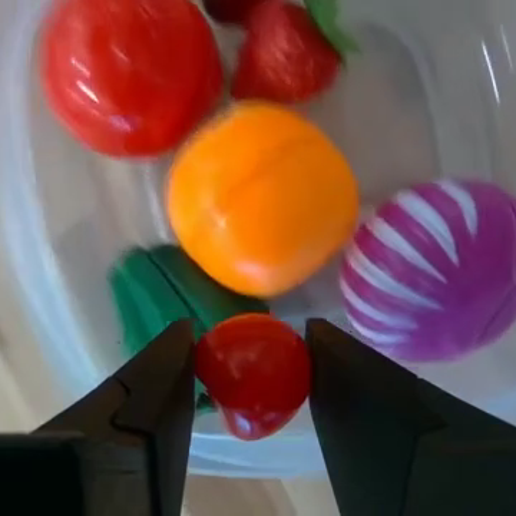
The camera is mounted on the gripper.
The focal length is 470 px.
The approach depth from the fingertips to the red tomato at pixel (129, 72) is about 4.2 cm.
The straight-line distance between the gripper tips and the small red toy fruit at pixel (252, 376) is 2.0 cm.
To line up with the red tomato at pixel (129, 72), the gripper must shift left.
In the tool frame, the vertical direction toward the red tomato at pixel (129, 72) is up.
